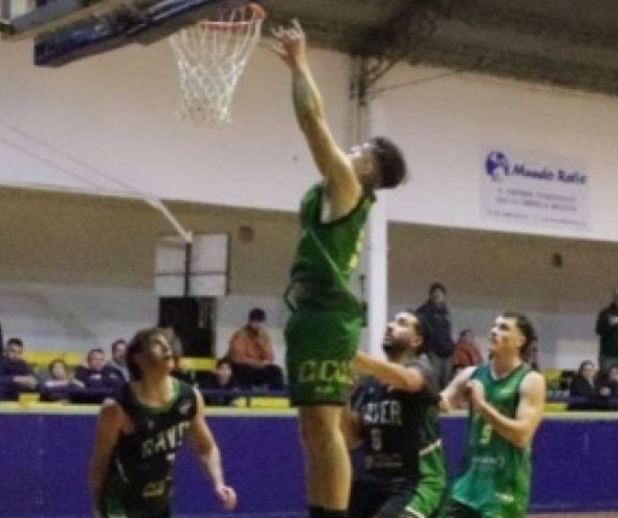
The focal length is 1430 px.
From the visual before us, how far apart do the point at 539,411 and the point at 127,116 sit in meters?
13.3

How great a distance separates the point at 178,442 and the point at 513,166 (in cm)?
1679

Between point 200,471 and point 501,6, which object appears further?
point 501,6

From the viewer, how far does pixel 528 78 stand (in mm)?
23640

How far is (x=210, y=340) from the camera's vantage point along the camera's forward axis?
22097mm

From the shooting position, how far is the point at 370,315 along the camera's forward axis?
21.7 metres

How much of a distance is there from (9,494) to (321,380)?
10.6 m

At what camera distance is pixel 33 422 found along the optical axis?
16.0 m

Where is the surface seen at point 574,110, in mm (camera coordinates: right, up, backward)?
(4513, 2534, -24223)

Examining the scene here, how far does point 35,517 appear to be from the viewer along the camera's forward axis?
16.0m

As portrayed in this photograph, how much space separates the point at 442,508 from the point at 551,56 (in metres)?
16.2

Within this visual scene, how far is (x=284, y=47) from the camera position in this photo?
5652mm

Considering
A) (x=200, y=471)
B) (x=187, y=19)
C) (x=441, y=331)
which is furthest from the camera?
(x=441, y=331)

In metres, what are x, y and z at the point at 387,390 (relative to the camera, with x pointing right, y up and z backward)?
(0.42, -0.71, -7.65)

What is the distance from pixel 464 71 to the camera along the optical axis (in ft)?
75.3

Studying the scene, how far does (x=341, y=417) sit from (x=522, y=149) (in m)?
17.4

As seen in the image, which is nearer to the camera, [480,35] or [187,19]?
[187,19]

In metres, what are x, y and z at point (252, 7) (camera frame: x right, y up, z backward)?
(-0.27, 1.18, -6.74)

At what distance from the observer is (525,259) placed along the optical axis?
2622cm

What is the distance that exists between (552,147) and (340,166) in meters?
18.4

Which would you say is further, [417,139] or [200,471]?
[417,139]

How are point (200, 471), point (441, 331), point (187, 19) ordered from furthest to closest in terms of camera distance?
point (441, 331), point (200, 471), point (187, 19)

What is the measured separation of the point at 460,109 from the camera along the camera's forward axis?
2301cm
